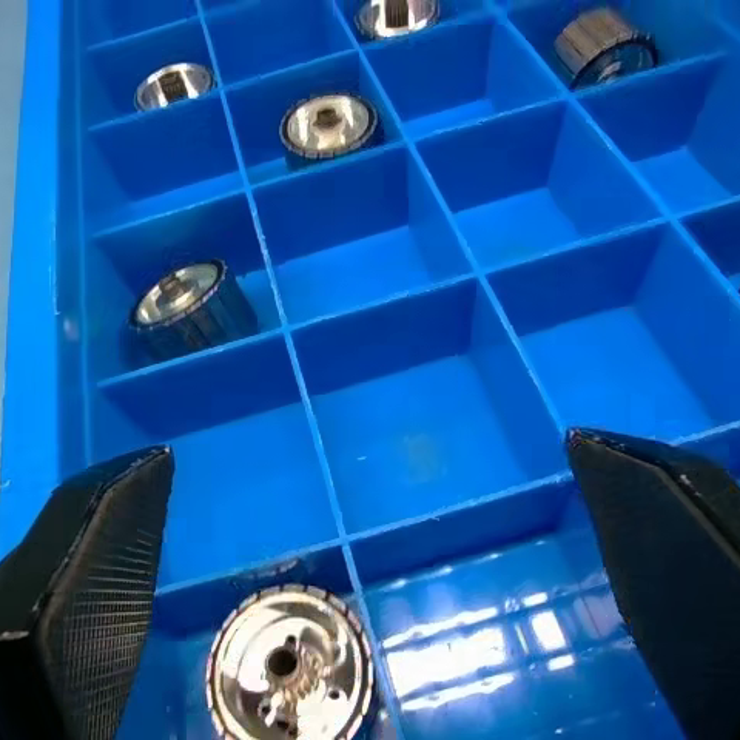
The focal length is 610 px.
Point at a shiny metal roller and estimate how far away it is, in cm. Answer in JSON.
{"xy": [290, 674], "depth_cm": 11.9}
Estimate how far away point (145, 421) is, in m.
0.17
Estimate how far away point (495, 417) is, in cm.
16.5
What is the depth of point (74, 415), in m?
0.13
